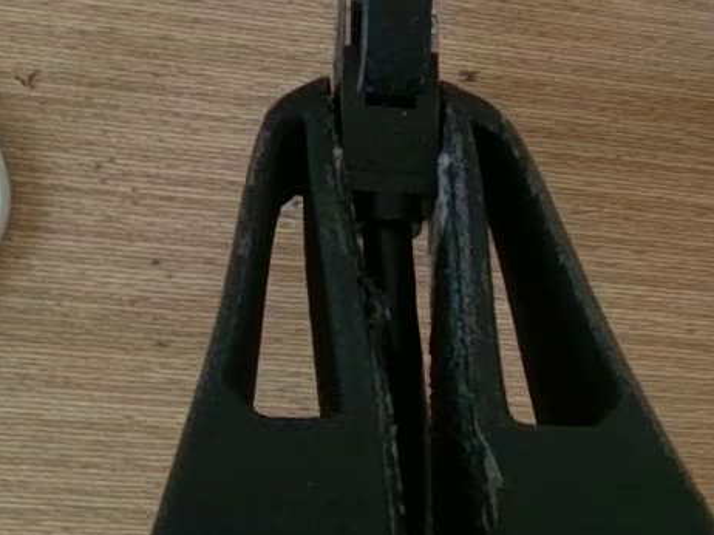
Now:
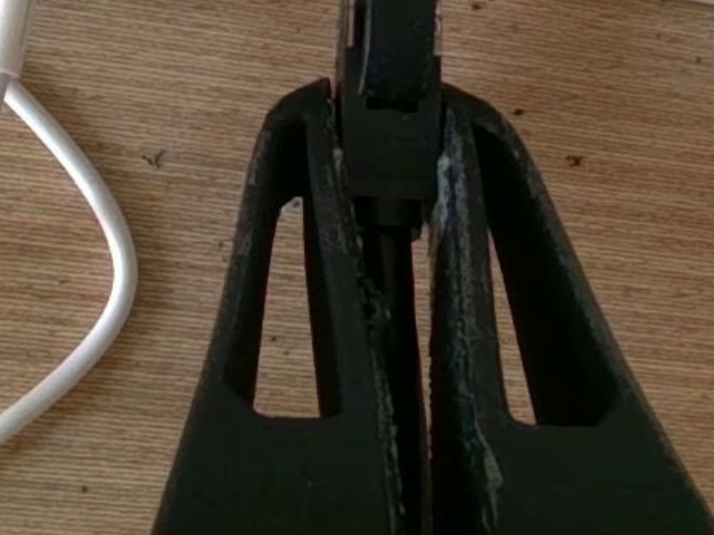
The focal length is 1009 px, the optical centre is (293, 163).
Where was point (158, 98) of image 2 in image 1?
[30, 17]
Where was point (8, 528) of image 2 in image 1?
out of view
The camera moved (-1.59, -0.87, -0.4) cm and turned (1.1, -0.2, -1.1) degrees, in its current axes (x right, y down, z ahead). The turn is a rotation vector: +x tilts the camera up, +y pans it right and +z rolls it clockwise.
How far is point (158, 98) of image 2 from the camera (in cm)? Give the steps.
Match in image 1: (30, 17)
Lens distortion: small
Without the rotation = (30, 17) rotated by (-1.1, 0.2, 1.1) degrees = (37, 32)
Shift in x = 37 - 158 = -121 px
Pixels from centre = 37 - 293 = -256 px
Depth = (focal length · move right - pixels from centre · move ahead) / shift = (1009 · (-1.59) - (-256) · (-0.4)) / (-121) = (-1604.31 - 102.4) / (-121) = -1706.71 / (-121) = 14.1 cm
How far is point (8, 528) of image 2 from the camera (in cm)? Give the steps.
Match in image 1: out of view, so can't triangulate
Depth by eye ≈ 13.2 cm
